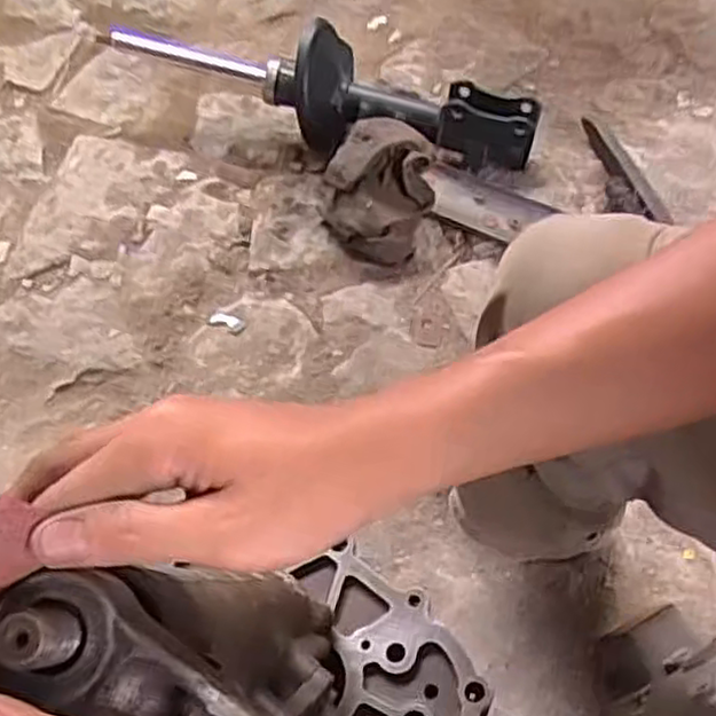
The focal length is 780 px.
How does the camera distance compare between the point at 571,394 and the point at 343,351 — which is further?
the point at 343,351

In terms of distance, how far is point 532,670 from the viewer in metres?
0.724

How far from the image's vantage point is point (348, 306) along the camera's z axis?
3.225ft

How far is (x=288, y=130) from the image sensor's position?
1.199 m

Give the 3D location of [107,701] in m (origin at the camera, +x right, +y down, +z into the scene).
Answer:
(-0.082, 0.114, 0.251)

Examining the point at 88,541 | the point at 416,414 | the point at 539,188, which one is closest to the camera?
the point at 88,541

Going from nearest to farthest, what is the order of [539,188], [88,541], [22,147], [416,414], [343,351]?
[88,541]
[416,414]
[343,351]
[539,188]
[22,147]

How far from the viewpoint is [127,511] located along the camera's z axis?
0.247 m

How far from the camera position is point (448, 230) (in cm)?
104.7

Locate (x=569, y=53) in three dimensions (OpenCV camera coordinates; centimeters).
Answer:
(34.0, -47.6, 127.5)

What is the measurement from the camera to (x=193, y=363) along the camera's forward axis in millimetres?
977

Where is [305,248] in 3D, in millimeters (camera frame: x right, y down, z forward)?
(-66, -139, 1048)

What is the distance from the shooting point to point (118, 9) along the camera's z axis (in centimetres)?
136.5

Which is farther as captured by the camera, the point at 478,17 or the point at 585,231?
the point at 478,17

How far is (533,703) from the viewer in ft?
2.326

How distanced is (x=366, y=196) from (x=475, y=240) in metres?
0.157

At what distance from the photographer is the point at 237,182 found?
1146 mm

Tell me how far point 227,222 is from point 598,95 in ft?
1.948

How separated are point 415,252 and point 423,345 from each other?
136 mm

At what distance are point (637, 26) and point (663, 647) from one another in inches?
40.95

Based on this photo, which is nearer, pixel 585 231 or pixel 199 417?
pixel 199 417

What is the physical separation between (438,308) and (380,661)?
1.828 ft

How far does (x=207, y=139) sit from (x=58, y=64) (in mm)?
285
